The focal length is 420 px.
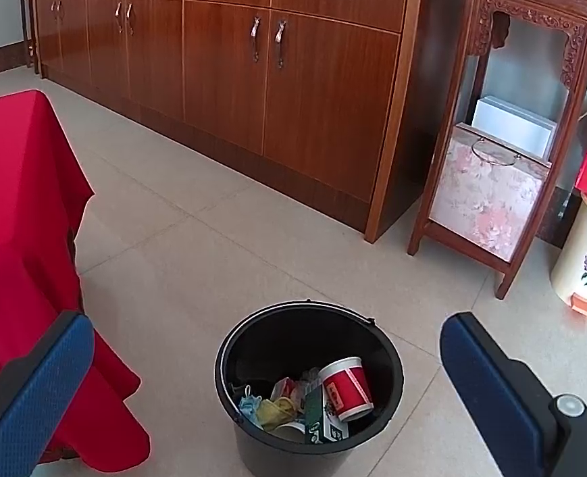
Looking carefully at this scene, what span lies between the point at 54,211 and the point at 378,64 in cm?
75.7

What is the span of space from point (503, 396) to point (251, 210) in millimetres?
1158

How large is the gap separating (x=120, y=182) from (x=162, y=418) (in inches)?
33.51

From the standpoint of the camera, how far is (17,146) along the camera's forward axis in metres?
0.480

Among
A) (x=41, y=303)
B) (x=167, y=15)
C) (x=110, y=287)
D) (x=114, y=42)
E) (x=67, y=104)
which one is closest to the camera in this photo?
(x=41, y=303)

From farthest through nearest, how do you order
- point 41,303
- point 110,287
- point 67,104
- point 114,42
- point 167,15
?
point 67,104 → point 114,42 → point 167,15 → point 110,287 → point 41,303

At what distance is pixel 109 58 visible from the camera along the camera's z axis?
62.16 inches

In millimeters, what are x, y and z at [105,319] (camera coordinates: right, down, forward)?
(-406, 187, 833)

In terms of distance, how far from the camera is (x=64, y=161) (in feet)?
2.549

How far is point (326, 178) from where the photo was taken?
3.794 ft

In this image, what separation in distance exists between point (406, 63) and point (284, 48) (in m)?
0.354

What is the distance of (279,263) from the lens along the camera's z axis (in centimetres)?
105.0

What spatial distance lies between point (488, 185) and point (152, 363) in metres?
0.844

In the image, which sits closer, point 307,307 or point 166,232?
point 307,307

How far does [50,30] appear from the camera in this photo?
72.68 inches

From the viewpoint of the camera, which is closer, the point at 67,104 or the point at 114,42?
the point at 114,42

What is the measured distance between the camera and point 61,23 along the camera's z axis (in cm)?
173.3

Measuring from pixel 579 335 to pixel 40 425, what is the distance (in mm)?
1182

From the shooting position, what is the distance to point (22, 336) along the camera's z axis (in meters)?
0.363

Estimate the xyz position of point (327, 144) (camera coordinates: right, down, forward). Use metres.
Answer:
(0.094, -0.251, 1.099)

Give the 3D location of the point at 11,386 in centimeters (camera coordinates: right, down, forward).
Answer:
(-6.0, 3.4, 7.1)

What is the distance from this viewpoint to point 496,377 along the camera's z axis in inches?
3.33

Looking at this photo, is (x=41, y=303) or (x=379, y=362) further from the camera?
(x=379, y=362)
